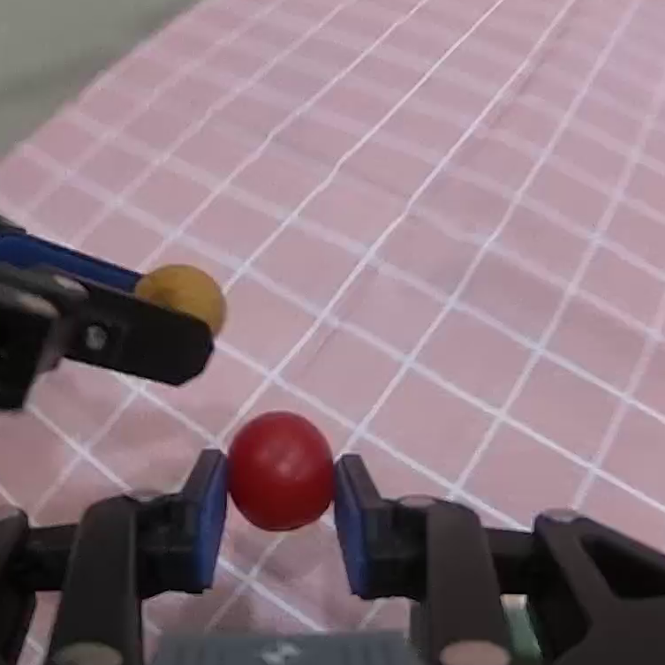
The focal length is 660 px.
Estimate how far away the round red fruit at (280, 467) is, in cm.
15.4
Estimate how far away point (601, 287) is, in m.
0.303
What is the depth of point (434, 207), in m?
0.340
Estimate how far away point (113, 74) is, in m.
0.440
